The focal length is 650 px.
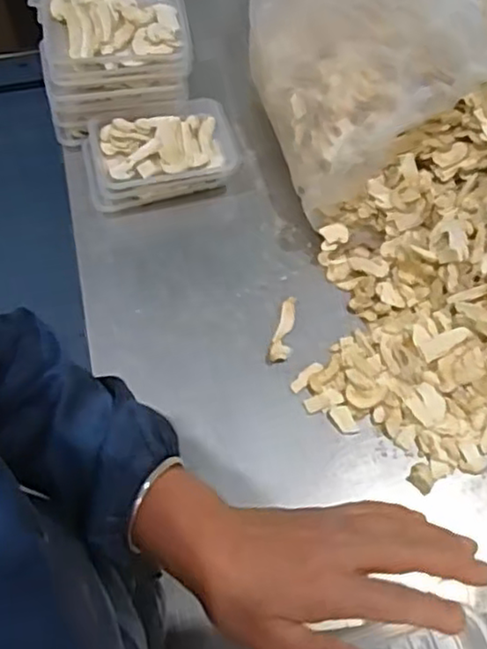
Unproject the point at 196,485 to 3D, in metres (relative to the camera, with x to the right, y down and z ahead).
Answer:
(-0.029, 0.096, 0.422)

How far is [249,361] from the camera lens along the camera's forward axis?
2.465ft

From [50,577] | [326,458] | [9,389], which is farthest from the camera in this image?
[326,458]

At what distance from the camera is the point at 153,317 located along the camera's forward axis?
78.3 centimetres

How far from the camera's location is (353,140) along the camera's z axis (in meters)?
0.74

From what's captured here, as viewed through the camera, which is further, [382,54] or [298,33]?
[298,33]

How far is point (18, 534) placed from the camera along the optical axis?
0.25 meters

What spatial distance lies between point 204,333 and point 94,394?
34.3cm

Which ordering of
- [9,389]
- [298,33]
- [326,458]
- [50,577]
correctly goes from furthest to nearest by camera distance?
[298,33] → [326,458] → [9,389] → [50,577]

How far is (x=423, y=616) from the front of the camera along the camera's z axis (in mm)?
365

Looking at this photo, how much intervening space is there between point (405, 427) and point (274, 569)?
14.21 inches

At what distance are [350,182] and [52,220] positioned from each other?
1096 millimetres

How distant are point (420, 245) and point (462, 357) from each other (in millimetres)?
140

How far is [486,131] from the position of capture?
2.328 feet

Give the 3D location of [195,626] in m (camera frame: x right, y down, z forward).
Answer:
(-0.044, 0.270, 0.638)

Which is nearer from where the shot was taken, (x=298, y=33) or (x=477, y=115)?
(x=477, y=115)

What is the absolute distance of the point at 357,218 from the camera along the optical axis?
0.77 meters

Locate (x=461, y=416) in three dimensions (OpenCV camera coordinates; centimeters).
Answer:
(23.0, 9.2, 71.5)

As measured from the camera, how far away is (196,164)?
0.82m

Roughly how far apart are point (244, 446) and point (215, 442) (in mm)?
32

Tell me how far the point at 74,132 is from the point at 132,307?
282 millimetres

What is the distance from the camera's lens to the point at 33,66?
6.184ft

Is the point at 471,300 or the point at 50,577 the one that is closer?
the point at 50,577
